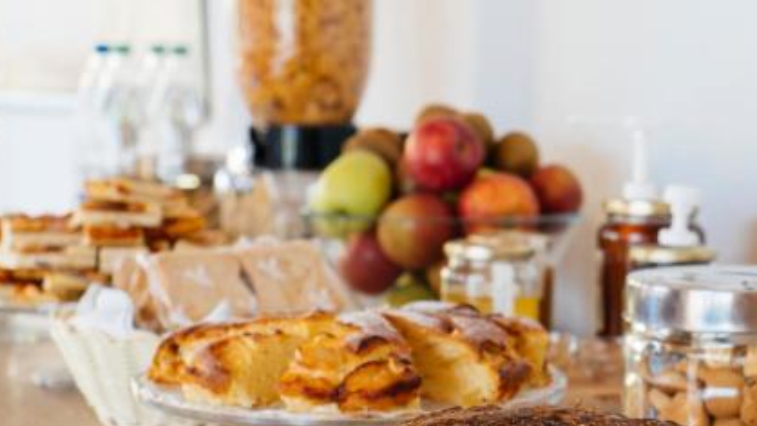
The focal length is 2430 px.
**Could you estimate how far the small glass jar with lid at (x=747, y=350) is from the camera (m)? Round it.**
1.5m.

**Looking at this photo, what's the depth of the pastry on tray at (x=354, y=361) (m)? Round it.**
1.5m.

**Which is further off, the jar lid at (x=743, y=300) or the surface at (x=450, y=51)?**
The surface at (x=450, y=51).

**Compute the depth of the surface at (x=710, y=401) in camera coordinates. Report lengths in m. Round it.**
1.5m.

